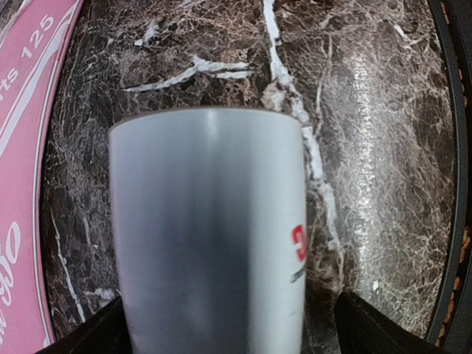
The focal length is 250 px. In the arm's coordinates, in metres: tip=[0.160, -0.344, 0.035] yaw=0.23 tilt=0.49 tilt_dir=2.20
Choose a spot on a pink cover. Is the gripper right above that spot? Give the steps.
Pink cover: at (35, 38)
Spot straight below the gripper: (245, 289)
Gap right in the picture ≈ -0.168 m
Gap up in the picture ≈ 0.174 m
Picture right, in the arm's axes = (cos(yaw), sin(yaw)) = (cos(0.23), sin(0.23)) = (0.974, 0.228)
Picture up, in the arm's axes = (-sin(yaw), cos(yaw)) = (-0.228, 0.974)
Move = gap right × picture right + gap up × picture up = -0.168 × (0.974, 0.228) + 0.174 × (-0.228, 0.974) = (-0.203, 0.131) m
New position = tip + move = (0.160, -0.344) + (-0.203, 0.131) = (-0.043, -0.213) m
Distance to move = √((-0.203)² + 0.131²) = 0.242 m
Lined up (within 0.02 m)? 0.242 ≥ 0.02, so no
